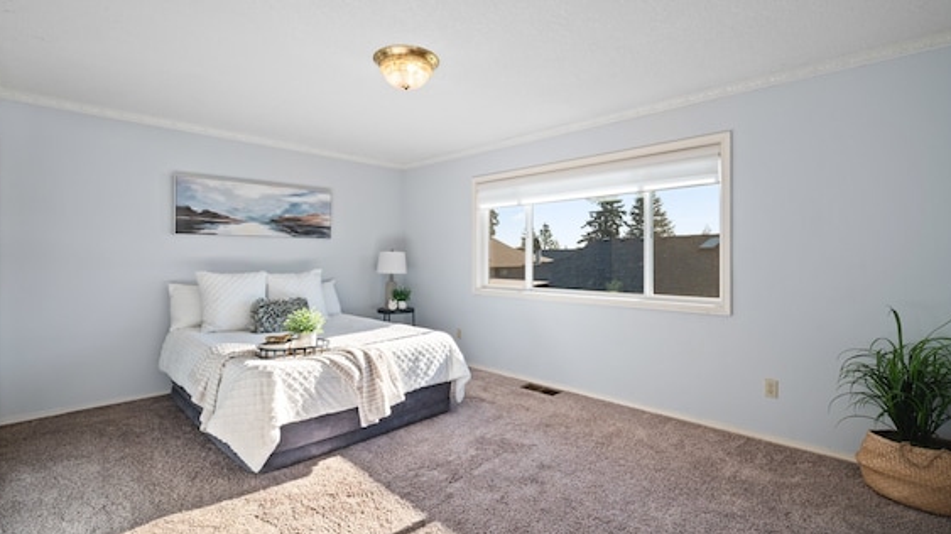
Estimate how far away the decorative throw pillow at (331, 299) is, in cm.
457.8
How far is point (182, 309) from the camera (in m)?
3.771
